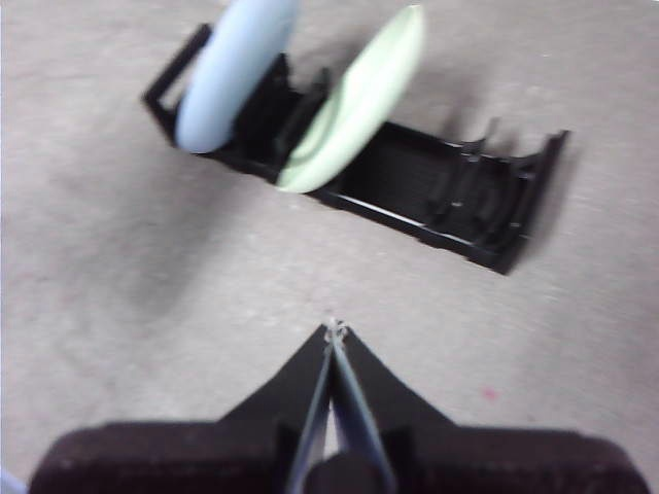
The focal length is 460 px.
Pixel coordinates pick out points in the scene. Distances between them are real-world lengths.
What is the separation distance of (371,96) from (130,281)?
0.31m

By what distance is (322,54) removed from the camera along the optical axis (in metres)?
0.59

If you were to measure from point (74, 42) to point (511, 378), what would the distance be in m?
0.68

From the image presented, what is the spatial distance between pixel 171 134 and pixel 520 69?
40.9 centimetres

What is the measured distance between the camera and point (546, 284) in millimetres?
437

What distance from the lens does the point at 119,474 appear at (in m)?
0.05

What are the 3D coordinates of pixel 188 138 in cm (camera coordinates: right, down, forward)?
(-13.1, -9.5, 41.1)

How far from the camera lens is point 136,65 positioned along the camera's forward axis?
60.3 centimetres

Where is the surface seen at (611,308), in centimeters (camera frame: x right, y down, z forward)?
(24.7, 5.7, 42.2)

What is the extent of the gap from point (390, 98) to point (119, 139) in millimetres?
359

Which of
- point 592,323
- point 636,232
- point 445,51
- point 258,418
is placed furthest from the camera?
point 445,51

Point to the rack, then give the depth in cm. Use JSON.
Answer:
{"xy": [453, 197], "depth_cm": 44.5}

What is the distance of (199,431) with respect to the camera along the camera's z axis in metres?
0.06

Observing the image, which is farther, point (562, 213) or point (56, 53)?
point (56, 53)

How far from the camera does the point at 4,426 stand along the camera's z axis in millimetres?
420

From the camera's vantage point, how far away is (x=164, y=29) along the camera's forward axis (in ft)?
2.06

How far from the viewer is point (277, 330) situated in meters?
0.44
